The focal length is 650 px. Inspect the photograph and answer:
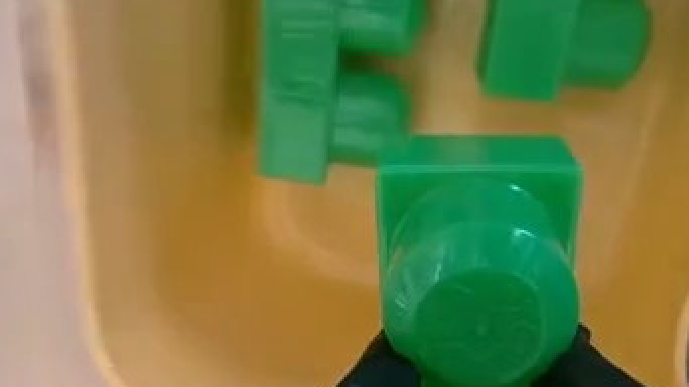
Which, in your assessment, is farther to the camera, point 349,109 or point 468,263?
point 349,109

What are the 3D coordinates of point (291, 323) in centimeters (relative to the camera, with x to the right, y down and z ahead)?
(-1.6, 3.9, 19.6)

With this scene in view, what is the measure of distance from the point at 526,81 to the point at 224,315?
10.3cm

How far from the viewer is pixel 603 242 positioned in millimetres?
195

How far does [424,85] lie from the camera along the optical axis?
0.20 m

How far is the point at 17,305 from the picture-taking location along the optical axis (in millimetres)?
272

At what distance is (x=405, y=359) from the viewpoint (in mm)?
89

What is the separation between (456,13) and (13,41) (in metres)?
0.15

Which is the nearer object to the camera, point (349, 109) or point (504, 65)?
point (504, 65)

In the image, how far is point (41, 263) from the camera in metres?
0.26

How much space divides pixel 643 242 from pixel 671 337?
3.7 cm

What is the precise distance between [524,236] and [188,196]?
0.363ft

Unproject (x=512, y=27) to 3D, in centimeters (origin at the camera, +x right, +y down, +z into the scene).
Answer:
(4.0, -3.9, 15.6)

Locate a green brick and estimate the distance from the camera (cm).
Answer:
[476, 267], 8.6 cm

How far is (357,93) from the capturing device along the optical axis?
180mm

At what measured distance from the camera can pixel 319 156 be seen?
0.18 meters

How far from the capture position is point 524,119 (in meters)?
0.19

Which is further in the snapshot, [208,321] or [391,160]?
[208,321]
